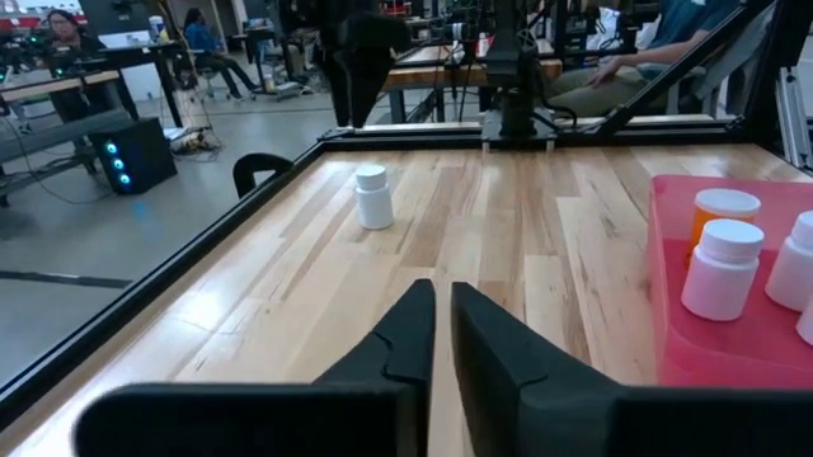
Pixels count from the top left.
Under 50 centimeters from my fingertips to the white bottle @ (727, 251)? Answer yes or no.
yes

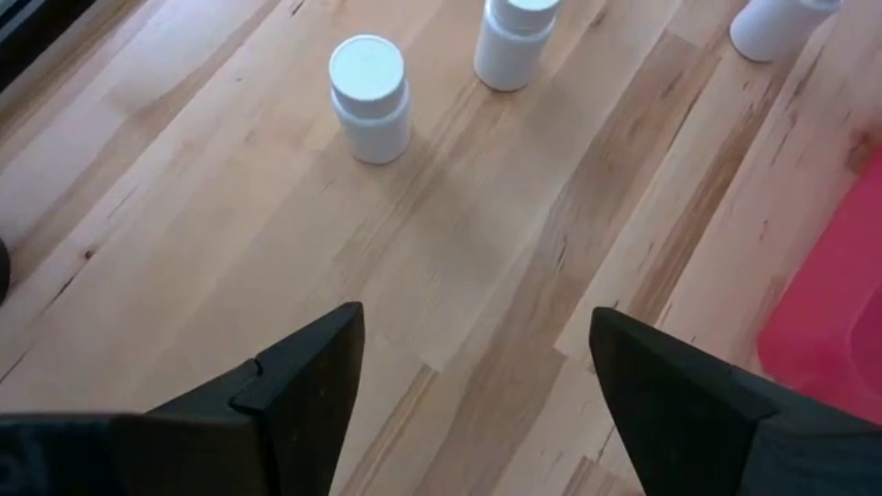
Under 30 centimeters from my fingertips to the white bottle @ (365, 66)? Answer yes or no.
yes

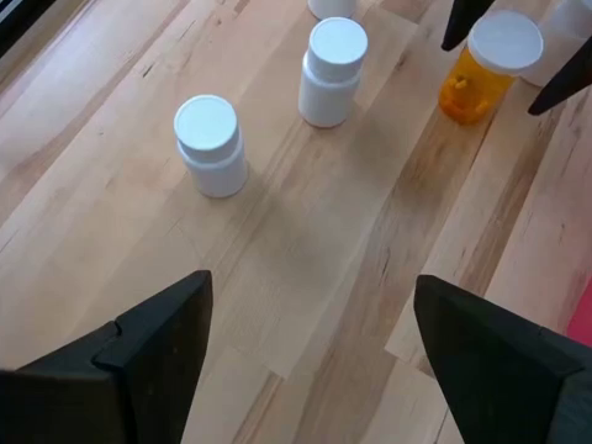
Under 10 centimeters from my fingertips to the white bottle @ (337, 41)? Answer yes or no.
no

